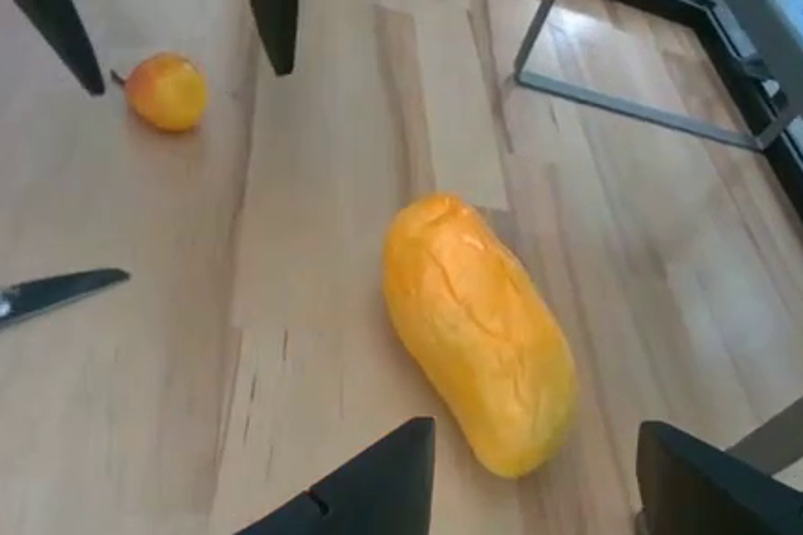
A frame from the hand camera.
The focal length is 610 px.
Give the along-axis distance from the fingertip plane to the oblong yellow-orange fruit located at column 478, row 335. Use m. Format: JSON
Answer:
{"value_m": 0.108}
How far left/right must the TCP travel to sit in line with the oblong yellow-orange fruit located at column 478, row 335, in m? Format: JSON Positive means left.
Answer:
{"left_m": 0.015}
